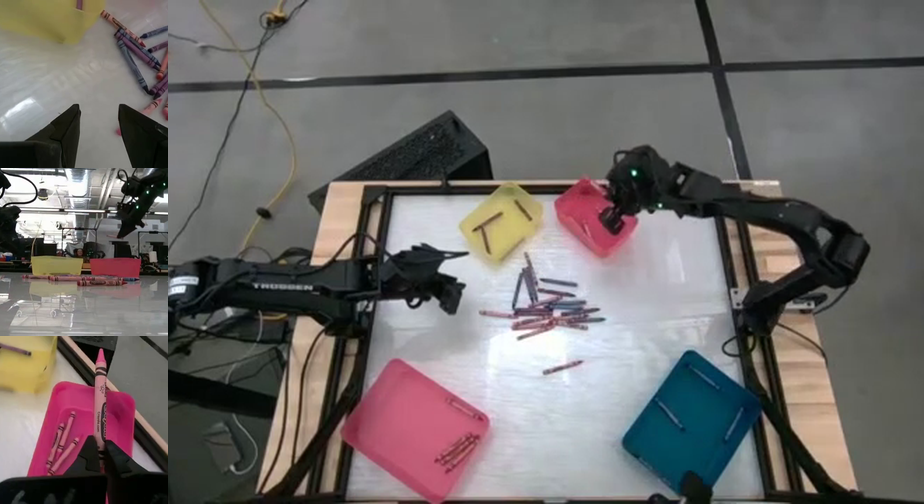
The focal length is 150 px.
Between the surface at (77, 426) and the small pink tray near (120, 413), the distance is 7.9 cm.
Relative to the camera, the surface at (162, 421) sits at a depth of 123.9 cm.
Seen from the camera, the small pink tray near (120, 413) lies at a depth of 27.0 cm.
Between the surface at (118, 427) and the surface at (63, 430), the distance is 10.0 cm.
Of the surface at (158, 423) and the surface at (118, 427), the camera is farther from the surface at (158, 423).
The surface at (68, 440) appears at a camera distance of 26.2 cm.
The distance separating the surface at (49, 474) and the surface at (162, 421) is roughly 122.6 cm.
Between the surface at (77, 426) and the surface at (49, 474), the one that lies farther from the camera is the surface at (77, 426).
